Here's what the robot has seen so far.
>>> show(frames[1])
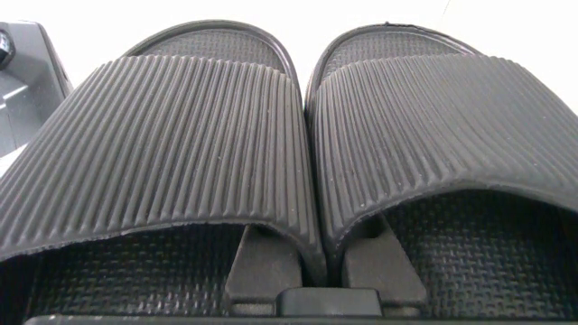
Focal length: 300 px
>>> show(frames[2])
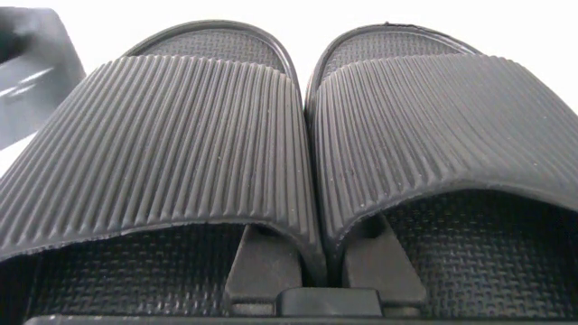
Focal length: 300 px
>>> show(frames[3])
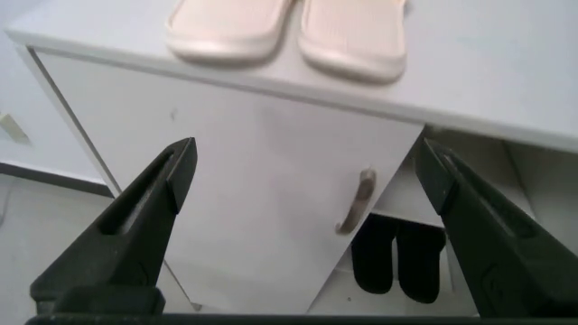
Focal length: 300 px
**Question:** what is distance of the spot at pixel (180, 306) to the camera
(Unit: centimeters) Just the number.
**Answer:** 75.9

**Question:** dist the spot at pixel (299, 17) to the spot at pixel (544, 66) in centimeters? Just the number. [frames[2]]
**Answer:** 26.4

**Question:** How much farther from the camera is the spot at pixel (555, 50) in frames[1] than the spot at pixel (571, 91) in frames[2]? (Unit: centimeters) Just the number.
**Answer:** 6.1

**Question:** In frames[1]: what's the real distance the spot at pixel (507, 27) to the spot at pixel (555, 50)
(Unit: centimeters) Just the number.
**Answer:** 5.4

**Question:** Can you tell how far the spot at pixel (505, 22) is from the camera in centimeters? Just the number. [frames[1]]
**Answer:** 34.5

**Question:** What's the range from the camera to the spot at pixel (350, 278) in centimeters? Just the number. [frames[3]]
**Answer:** 70.6

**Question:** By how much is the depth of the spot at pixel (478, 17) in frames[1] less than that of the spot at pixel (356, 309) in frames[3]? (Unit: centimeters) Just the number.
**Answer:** 31.1

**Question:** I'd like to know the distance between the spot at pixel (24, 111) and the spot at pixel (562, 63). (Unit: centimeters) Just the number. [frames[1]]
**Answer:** 62.5

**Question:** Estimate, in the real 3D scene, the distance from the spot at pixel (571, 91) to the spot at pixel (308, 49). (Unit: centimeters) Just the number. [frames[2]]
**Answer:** 27.4

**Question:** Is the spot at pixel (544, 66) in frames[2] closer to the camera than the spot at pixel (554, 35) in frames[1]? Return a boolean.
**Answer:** true

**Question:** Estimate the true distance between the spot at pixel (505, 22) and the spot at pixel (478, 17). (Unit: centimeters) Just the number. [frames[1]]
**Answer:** 2.9

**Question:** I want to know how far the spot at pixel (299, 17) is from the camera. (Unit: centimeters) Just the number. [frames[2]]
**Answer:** 37.1

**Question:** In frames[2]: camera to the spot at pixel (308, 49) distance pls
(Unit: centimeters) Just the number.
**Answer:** 39.0

